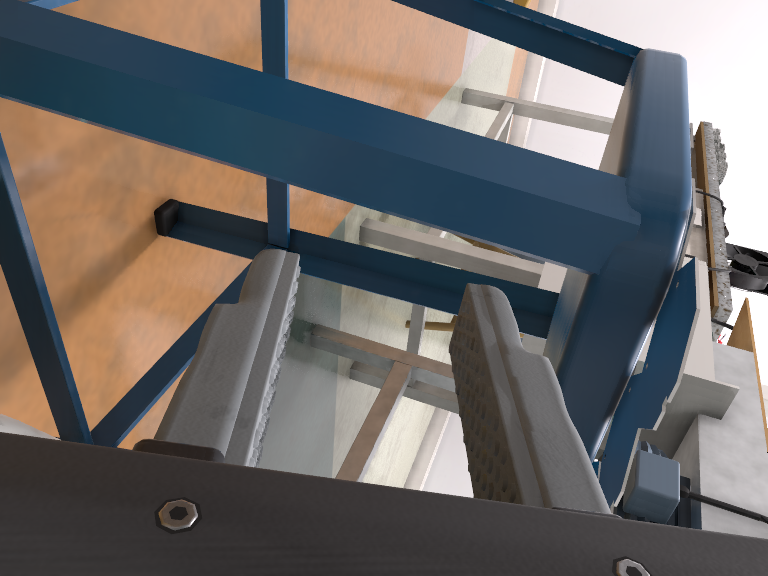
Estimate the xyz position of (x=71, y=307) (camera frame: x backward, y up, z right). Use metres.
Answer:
(-0.606, -0.018, -0.290)

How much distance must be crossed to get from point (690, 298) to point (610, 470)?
8.8 centimetres

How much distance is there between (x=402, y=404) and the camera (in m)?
2.695

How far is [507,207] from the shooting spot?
249 millimetres

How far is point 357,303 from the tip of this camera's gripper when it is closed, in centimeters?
141.1

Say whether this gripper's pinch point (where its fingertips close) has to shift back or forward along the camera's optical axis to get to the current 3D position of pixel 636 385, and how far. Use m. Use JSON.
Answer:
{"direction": "forward", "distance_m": 0.095}

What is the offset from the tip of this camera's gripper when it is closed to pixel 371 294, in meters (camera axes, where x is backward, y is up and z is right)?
(-1.517, -0.013, -0.031)

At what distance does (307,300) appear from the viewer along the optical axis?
4.018 feet

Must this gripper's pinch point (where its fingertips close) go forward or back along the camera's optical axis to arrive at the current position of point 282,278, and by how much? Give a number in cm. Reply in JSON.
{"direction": "back", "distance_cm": 2.0}

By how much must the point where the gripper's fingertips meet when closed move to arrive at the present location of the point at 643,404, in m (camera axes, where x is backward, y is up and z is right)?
(-0.071, -0.039, 0.096)

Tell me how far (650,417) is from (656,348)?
1.30 inches

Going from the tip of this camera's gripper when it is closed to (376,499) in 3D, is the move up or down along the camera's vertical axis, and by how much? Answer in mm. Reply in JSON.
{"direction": "down", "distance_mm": 21}

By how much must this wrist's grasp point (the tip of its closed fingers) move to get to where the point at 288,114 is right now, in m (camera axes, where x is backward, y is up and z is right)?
(-0.089, 0.071, -0.035)

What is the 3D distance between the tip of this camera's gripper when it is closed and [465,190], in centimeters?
10.0

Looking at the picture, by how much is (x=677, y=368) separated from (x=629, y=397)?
70 millimetres

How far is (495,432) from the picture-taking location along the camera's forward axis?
11.8 centimetres

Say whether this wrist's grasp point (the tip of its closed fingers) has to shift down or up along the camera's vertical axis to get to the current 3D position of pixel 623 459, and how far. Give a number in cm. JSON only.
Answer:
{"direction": "down", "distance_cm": 6.1}

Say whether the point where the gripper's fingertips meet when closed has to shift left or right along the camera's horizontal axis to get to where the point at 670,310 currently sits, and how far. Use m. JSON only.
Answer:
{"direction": "right", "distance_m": 0.105}

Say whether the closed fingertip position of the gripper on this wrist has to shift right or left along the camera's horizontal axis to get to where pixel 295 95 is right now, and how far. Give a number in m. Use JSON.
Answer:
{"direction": "left", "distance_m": 0.034}

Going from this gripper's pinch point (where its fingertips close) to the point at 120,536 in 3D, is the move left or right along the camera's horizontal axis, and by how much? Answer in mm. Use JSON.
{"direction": "left", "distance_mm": 25}
